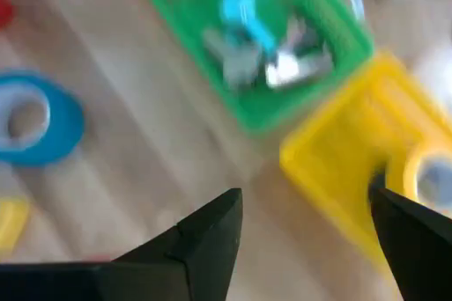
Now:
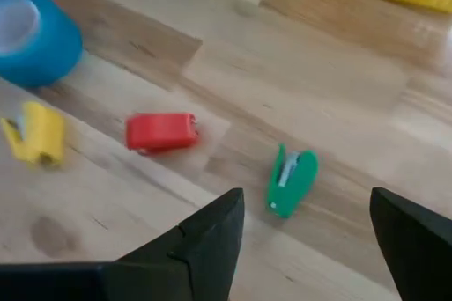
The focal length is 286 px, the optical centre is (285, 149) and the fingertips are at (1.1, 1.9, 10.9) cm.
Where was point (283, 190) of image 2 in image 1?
out of view
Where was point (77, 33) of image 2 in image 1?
[80, 125]
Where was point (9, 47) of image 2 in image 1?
[12, 139]
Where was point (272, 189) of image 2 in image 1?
out of view
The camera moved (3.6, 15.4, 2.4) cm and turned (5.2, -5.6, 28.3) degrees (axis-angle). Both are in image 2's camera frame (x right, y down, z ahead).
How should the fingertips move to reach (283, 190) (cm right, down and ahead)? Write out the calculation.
Same point in image 1: out of view, so can't triangulate
Estimated depth ~ 15.4 cm
Right of the camera = (x - centre x) * depth / focal length = (283 - 285) * 15.4 / 286 = -0.1 cm
Down from the camera = (y - centre y) * depth / focal length = (190 - 149) * 15.4 / 286 = 2.2 cm
From the fingertips = (right, down, depth) - fingertips = (-0.1, 2.2, 15.4) - (1.1, 1.9, 10.9) = (-1.2, 0.3, 4.5) cm
Between the fingers? no
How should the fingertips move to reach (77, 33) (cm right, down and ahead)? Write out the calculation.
Same point in image 1: (80, 125)
Lens distortion: small
Corrected for the turn = (80, 125) rotated by (-5.2, 5.6, -28.3) degrees = (135, 239)
Disparity in y = 239 - 33 = 206 px
Pixels from centre = 239 - 149 = 90 px
Depth = (focal length * move down - pixels from centre * move ahead) / disparity = (286 * 15.4 - 90 * 2.4) / 206 = (4404.4 - 216) / 206 = 4188.4 / 206 = 20.3 cm
Right of the camera ~ -15.0 cm
Down from the camera ~ -8.3 cm
From the fingertips = (right, down, depth) - fingertips = (-15.0, -8.3, 20.3) - (1.1, 1.9, 10.9) = (-16.1, -10.2, 9.4) cm
Between the fingers? no
